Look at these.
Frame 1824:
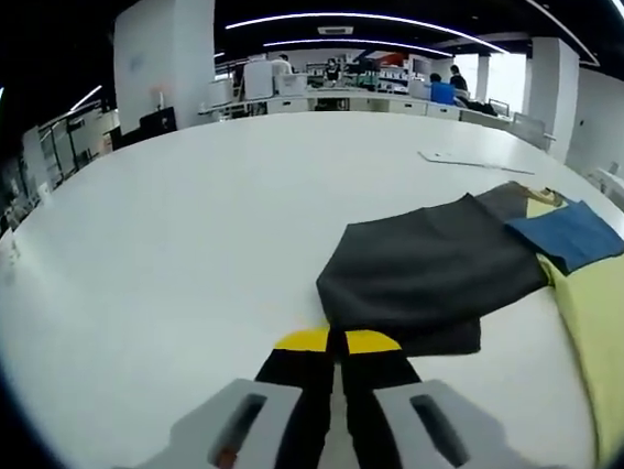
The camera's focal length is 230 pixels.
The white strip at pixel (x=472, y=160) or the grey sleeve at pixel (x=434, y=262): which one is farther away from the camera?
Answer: The white strip.
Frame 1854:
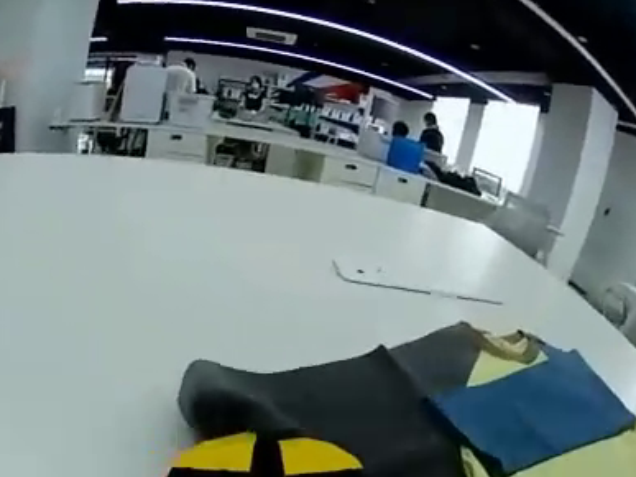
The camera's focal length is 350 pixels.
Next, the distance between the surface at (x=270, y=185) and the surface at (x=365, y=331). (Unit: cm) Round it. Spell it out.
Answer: Fifty-nine centimetres.
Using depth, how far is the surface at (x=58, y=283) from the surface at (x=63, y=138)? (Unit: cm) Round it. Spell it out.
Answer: Two hundred forty-nine centimetres.
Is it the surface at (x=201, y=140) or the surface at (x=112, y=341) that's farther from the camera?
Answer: The surface at (x=201, y=140).
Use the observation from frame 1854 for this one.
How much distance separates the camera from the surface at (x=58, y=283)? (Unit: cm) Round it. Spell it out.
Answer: Twenty-six centimetres.
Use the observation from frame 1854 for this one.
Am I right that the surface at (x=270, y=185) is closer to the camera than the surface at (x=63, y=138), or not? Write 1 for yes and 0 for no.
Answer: 1
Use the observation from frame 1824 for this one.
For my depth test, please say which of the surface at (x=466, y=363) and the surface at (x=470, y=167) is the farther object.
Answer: The surface at (x=470, y=167).
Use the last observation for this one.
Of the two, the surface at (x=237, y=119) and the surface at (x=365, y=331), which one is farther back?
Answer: The surface at (x=237, y=119).
